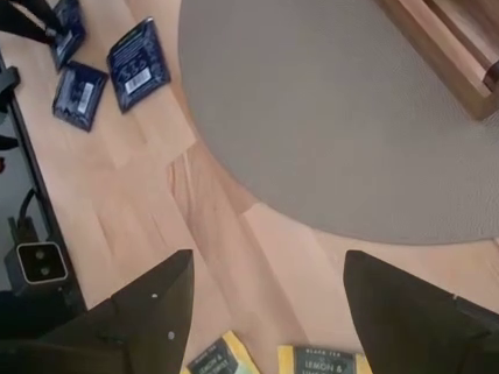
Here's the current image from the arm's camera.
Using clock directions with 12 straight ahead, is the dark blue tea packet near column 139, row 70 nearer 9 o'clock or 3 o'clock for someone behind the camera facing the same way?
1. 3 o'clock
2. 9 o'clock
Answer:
2. 9 o'clock
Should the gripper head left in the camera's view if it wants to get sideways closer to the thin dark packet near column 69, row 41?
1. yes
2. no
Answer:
1. yes
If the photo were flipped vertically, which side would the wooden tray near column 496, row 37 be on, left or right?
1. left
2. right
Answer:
2. right
